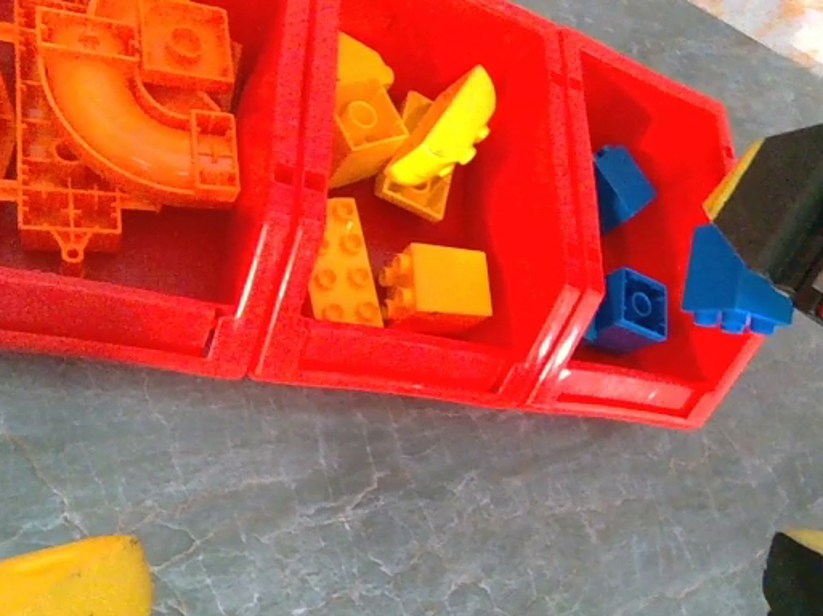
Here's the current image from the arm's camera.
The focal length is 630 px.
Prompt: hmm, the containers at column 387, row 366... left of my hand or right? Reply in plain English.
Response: Looks like left.

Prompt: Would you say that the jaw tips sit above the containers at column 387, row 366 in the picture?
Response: No.

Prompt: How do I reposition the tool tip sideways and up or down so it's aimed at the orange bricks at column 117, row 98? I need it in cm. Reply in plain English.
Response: 12.1 cm to the left and 5.0 cm up to line up with the orange bricks at column 117, row 98.

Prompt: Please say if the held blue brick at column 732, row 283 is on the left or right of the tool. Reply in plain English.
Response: Right, that's it.

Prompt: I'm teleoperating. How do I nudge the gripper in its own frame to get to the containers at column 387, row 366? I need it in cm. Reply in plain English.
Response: The TCP reaches the containers at column 387, row 366 after a tool-frame translation of 2.6 cm to the left, 5.0 cm down and 15.0 cm forward.

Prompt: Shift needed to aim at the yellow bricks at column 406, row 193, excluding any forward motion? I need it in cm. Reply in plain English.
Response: About 2.3 cm to the left and 0.1 cm up.

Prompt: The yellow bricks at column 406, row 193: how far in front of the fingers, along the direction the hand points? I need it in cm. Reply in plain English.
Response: About 22.9 cm, forward only.

